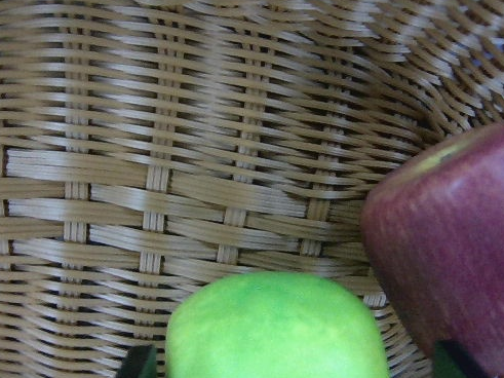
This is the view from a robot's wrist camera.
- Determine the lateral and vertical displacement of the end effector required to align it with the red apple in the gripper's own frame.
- 0.053 m to the right, 0.046 m up.
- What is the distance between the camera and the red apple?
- 0.142 m.
